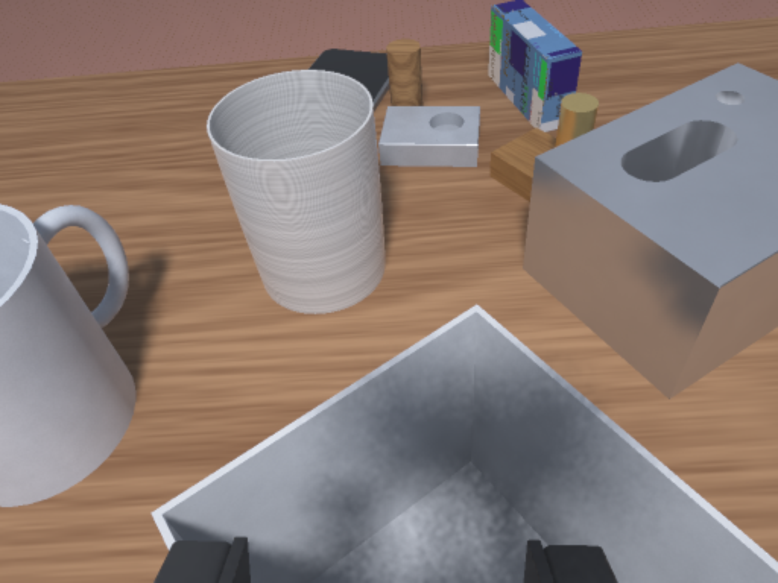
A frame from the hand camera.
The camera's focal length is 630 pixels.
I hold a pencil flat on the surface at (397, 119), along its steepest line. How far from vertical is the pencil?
~90 degrees.
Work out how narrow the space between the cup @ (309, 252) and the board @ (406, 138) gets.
~6.6 cm.
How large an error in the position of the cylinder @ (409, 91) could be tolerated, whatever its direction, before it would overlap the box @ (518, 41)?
~6.8 cm.
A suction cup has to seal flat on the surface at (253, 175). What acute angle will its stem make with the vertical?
~90 degrees.
